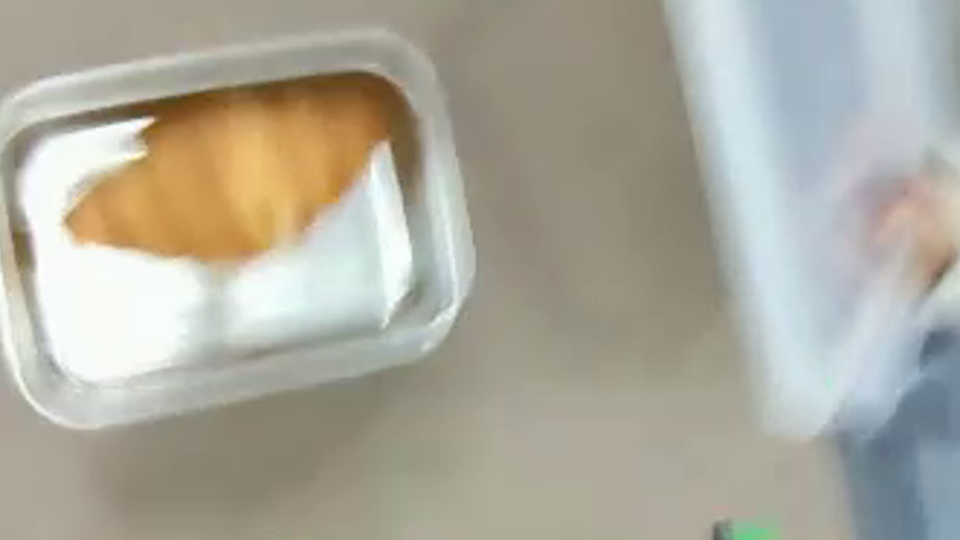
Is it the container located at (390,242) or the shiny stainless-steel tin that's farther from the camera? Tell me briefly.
The container.

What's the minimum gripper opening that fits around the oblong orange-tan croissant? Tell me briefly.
Maybe 6.9 centimeters.

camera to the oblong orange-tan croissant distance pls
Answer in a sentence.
I'd estimate 40.0 centimeters.

